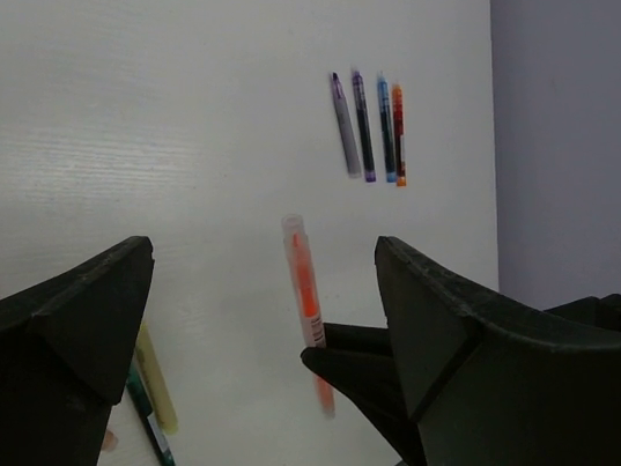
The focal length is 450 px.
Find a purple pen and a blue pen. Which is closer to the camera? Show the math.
Purple pen: at (340, 102), depth ≈ 44.0 cm
Blue pen: at (386, 121), depth ≈ 49.5 cm
Compare the depths: 44.0 < 49.5
Closer to the camera: purple pen
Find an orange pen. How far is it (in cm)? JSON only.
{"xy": [307, 310], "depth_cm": 19.2}
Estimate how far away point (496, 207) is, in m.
0.751
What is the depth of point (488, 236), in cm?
69.0
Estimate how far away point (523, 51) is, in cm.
71.8
